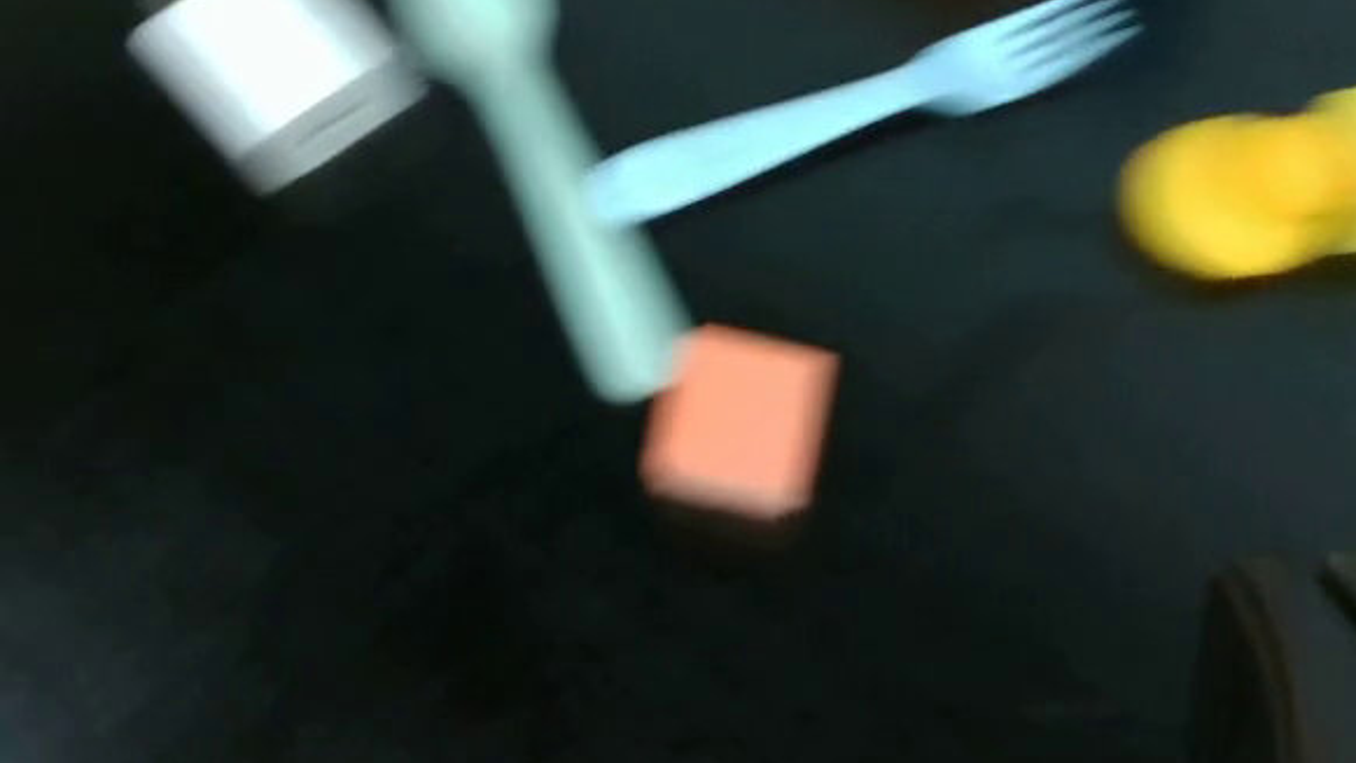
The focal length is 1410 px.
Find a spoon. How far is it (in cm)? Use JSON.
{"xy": [533, 145], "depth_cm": 42.2}
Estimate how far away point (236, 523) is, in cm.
38.4
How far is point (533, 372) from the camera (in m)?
0.399
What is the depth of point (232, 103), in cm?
40.5
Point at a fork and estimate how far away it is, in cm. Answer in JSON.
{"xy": [864, 110], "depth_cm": 42.7}
